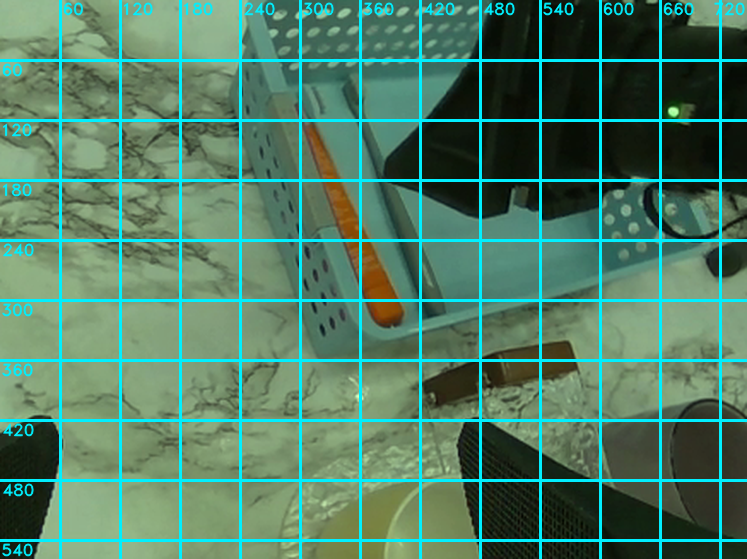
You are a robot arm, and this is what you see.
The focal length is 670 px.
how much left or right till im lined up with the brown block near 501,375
Right by 12.5 centimetres.

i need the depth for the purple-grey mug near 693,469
44.2 centimetres.

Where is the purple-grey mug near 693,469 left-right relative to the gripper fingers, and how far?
Right by 27.7 centimetres.

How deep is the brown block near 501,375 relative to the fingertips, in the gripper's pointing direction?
14.5 centimetres.

